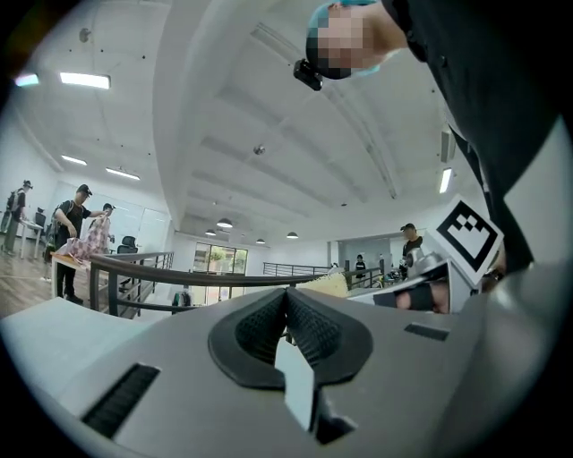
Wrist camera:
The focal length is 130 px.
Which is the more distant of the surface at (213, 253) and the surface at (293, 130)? surface at (213, 253)
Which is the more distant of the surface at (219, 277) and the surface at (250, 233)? surface at (250, 233)
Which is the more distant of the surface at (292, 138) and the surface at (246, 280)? surface at (292, 138)
